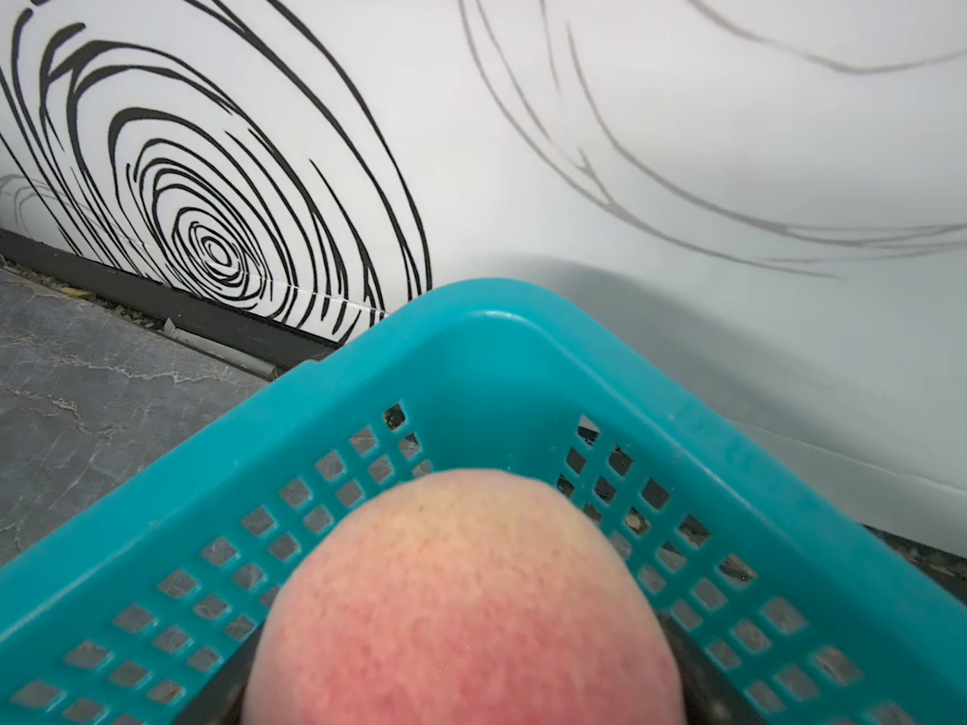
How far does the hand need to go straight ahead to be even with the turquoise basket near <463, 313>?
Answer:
56 millimetres
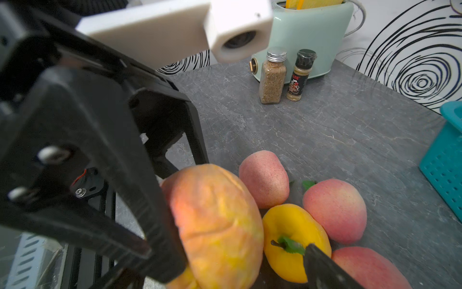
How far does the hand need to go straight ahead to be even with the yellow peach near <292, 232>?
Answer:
55 millimetres
